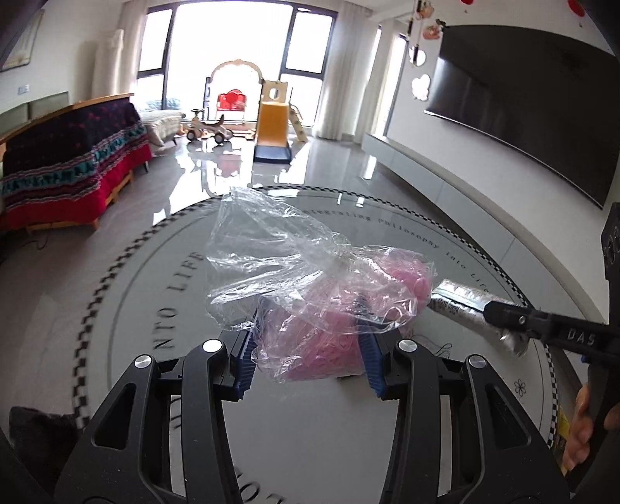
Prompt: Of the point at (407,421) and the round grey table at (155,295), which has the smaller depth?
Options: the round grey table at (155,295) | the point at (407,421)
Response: the point at (407,421)

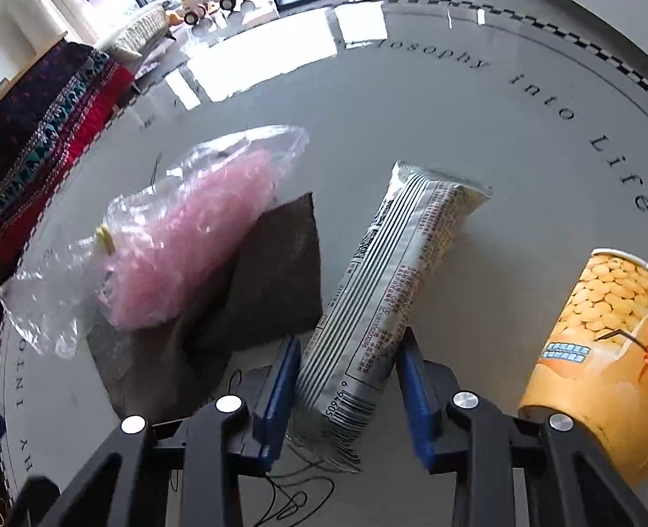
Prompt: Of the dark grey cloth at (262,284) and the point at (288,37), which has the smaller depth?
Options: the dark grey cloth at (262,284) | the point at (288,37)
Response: the dark grey cloth at (262,284)

